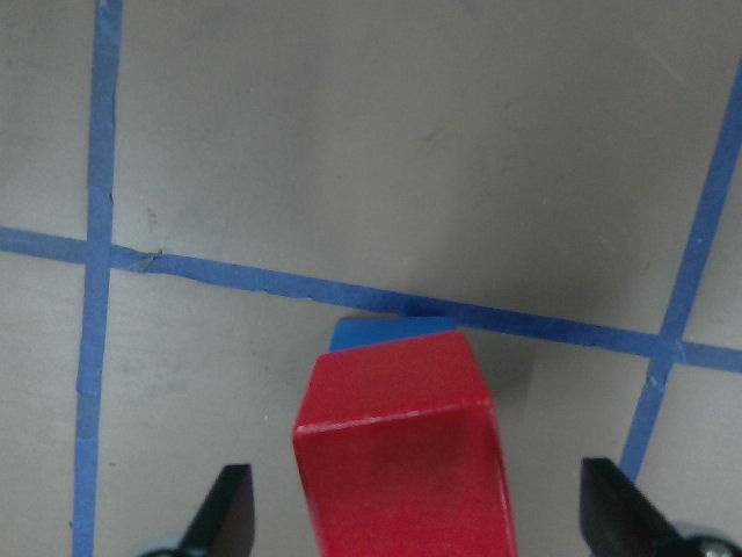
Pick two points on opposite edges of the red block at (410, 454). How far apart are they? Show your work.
Physical span ≈ 4.8 cm
Edges: (299, 472), (498, 441)
Span in pixels = sqrt((498 - 299)^2 + (472 - 441)^2) = 201 px
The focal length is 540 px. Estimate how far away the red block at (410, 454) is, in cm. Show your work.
Depth = focal length * physical span / span in pixels = 540 * 4.8 / 201 = 12.9 cm
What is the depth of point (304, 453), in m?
0.129
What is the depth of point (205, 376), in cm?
22.9
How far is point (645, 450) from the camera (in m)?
0.234
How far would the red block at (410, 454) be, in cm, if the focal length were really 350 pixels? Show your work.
Depth = focal length * physical span / span in pixels = 350 * 4.8 / 201 = 8.4 cm
